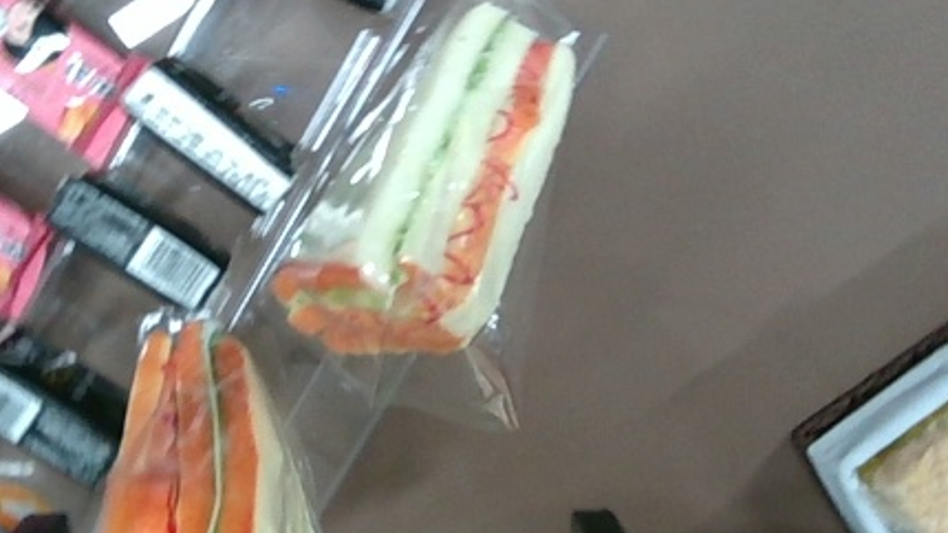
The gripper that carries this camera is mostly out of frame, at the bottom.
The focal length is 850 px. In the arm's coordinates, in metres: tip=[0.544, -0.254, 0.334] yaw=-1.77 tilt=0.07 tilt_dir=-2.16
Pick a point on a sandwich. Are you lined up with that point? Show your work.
Sandwich: pixel (435, 201)
Where the gripper would land: (330, 317)
Gap right in the image ≈ 0.034 m
Gap up in the image ≈ 0.045 m
Image right, in the arm's axes = (cos(yaw), sin(yaw)) = (cos(-1.77), sin(-1.77)) = (-0.198, -0.980)
Image up, in the arm's axes = (-sin(yaw), cos(yaw)) = (0.980, -0.198)
Move = gap right * image right + gap up * image up = 0.034 * (-0.198, -0.980) + 0.045 * (0.980, -0.198) = (0.037, -0.042) m
Goal = tip + move = (0.544, -0.254) + (0.037, -0.042) = (0.581, -0.296) m
Distance to move = sqrt(0.037^2 + (-0.042)^2) = 0.056 m
Lined up (within 0.02 m)? 0.056 >= 0.02, so no
